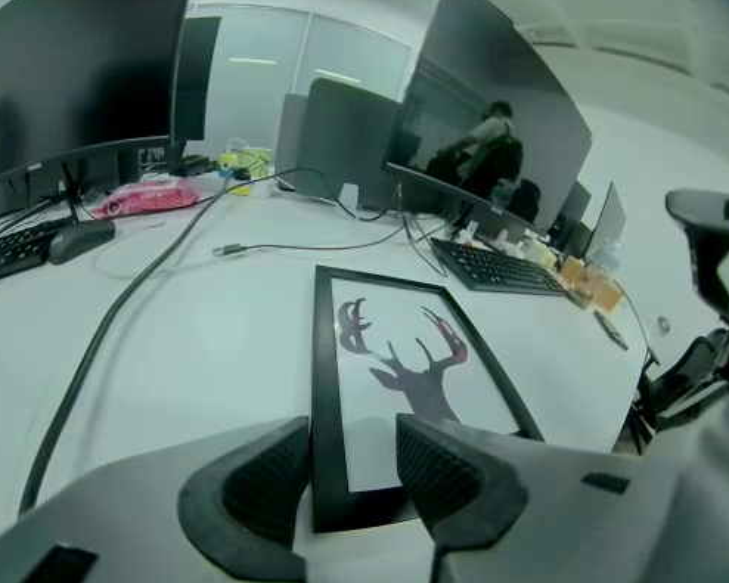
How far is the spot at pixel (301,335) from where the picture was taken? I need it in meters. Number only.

0.151

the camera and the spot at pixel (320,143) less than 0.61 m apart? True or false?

true

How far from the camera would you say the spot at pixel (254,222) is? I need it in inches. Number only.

12.0

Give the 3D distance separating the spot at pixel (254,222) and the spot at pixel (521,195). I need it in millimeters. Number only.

596

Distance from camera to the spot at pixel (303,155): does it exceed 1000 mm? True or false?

false

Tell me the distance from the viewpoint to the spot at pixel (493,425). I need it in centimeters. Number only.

12.9

